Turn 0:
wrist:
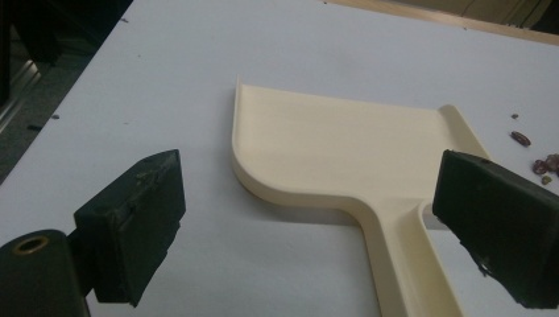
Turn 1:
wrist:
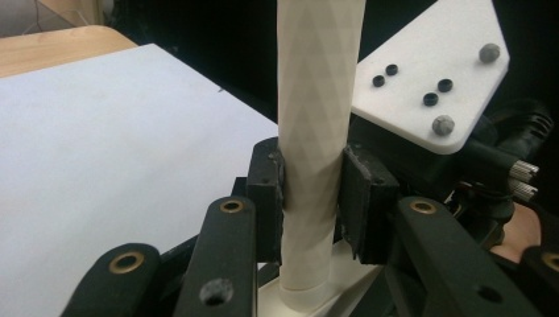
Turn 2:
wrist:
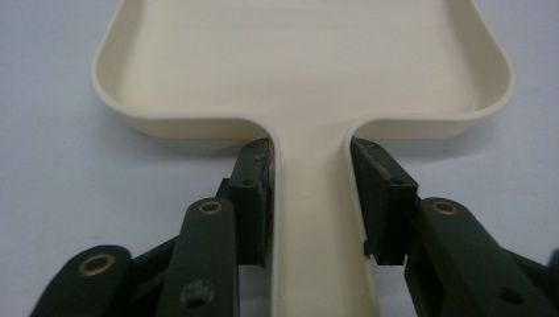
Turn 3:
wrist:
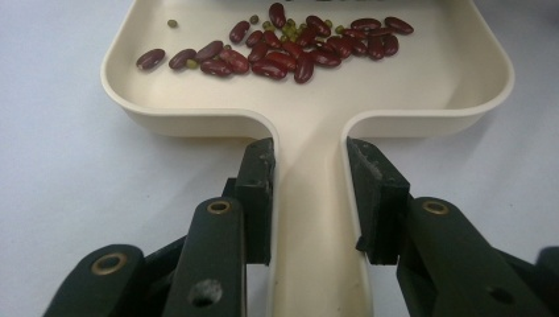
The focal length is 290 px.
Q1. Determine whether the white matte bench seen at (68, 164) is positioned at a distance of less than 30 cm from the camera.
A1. Yes

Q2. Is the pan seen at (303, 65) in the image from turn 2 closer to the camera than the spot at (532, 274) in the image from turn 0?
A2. No

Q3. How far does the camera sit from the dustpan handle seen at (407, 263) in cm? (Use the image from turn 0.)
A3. 15.0 cm

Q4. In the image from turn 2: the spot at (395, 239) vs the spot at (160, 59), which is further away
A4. The spot at (160, 59)

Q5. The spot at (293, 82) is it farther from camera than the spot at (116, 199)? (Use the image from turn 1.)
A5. No

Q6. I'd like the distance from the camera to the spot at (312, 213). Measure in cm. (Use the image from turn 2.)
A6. 9.5 cm

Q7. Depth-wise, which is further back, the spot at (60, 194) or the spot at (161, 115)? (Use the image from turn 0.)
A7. The spot at (161, 115)

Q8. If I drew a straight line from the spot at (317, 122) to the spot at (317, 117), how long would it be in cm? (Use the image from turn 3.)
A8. 0.2 cm

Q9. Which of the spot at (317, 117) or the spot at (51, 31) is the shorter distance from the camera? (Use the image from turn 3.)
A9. The spot at (317, 117)

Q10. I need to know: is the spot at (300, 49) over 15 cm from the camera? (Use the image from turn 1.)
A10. No

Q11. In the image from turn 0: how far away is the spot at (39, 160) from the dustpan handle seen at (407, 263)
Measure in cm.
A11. 20.2 cm

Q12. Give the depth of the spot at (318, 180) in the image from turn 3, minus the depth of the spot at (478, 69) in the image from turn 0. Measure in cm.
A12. -21.9 cm

